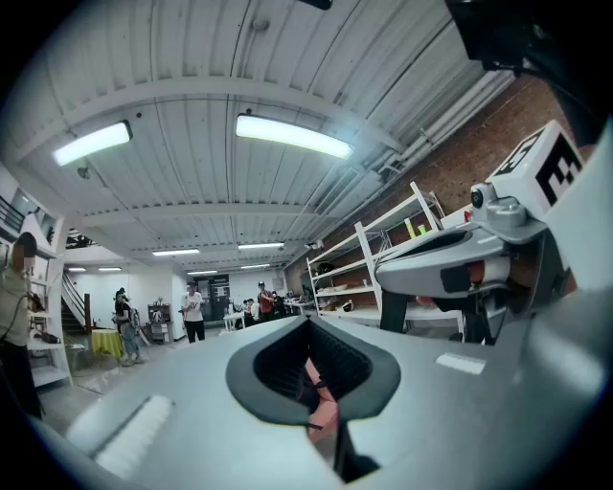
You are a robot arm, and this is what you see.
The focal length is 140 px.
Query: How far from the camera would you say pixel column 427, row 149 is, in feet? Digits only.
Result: 4.6
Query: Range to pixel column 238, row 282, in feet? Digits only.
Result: 19.4
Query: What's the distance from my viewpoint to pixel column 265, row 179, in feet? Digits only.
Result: 7.0
